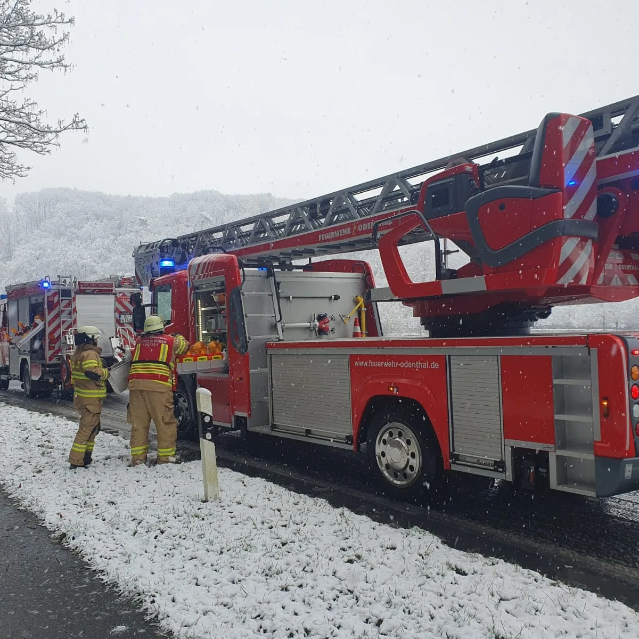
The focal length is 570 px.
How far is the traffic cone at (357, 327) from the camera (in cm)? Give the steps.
Edge pixels: (358, 317), (356, 337)
True size ≈ 31.1 cm
Apparent size = √((358 − 356)² + (337 − 317)²) = 20 px
Distance from the camera = focal length × true size ÷ apparent size = 570 × 31.1 ÷ 20 = 886.4 cm
